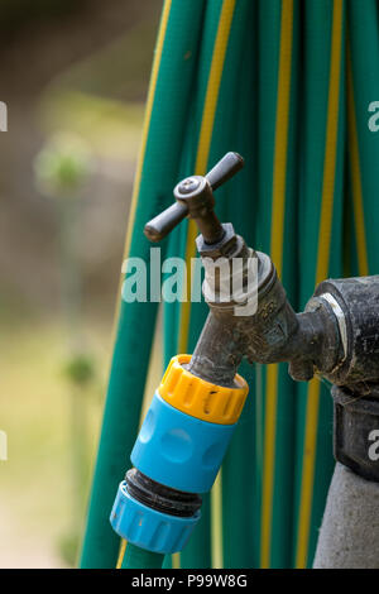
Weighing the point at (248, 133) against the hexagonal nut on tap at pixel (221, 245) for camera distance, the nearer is the hexagonal nut on tap at pixel (221, 245).
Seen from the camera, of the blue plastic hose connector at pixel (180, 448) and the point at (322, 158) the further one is the point at (322, 158).
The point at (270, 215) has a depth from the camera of 55.3 centimeters.
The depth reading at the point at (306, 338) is 47.5 centimeters.
